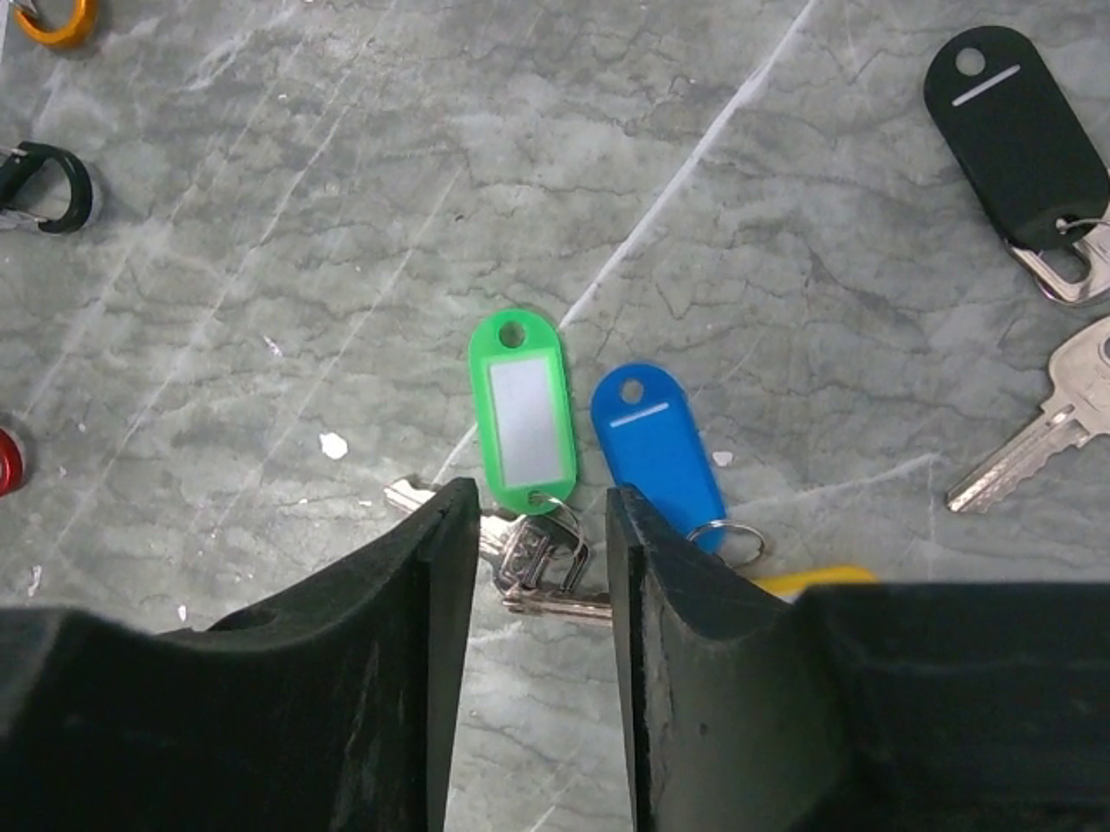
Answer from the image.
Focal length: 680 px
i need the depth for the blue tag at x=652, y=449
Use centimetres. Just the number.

15.7

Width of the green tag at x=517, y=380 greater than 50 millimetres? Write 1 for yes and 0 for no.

0

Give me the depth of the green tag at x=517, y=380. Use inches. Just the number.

6.3

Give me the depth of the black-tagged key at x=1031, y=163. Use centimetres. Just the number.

13.8

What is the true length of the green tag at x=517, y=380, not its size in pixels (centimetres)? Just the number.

4.8

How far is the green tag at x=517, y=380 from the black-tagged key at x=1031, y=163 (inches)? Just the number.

4.6

